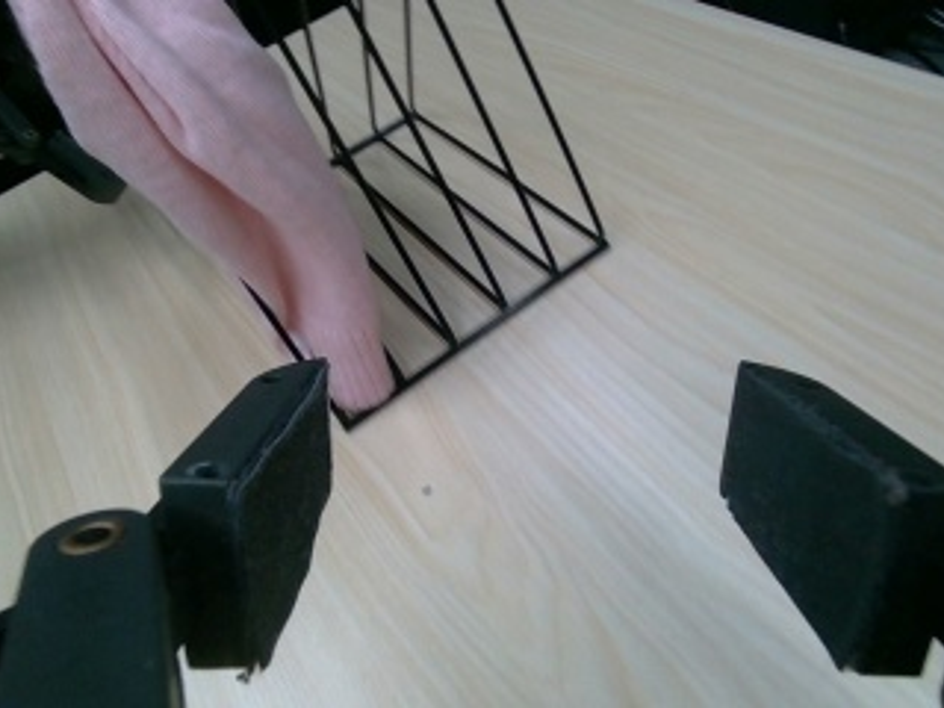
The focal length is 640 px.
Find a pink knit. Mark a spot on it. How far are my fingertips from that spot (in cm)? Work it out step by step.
Where the fingertips would meet: at (515, 391), depth ≈ 11.2 cm
Pink knit: at (169, 87), depth ≈ 19.7 cm
Ahead = object depth - fingertip depth = 19.7 - 11.2 = 8.5 cm
Right of the fingertips ≈ -10.0 cm
Down from the fingertips ≈ -8.9 cm
Total distance = sqrt(ahead^2 + right^2 + down^2) = sqrt(8.5^2 + (-10.0)^2 + (-8.9)^2) = 15.9 cm
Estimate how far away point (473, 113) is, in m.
0.43
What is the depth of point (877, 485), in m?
0.07
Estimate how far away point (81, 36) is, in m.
0.19
